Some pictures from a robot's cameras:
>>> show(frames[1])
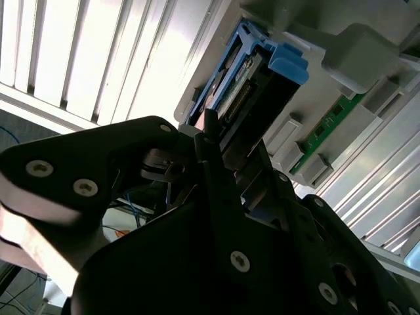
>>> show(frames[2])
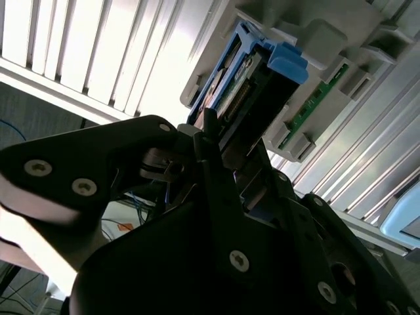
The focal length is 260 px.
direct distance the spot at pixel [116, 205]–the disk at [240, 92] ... 1405 millimeters
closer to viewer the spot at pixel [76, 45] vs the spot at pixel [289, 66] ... The spot at pixel [289, 66]
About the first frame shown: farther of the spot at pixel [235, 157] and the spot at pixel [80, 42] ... The spot at pixel [80, 42]
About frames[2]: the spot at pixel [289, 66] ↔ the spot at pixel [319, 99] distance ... 241 millimeters
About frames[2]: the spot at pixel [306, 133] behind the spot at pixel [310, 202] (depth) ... 260 millimeters
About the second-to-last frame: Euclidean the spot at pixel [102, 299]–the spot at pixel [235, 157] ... 97 millimeters
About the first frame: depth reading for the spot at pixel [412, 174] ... 343 millimeters
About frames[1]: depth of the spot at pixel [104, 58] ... 288 millimeters
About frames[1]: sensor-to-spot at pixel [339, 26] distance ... 253 millimeters
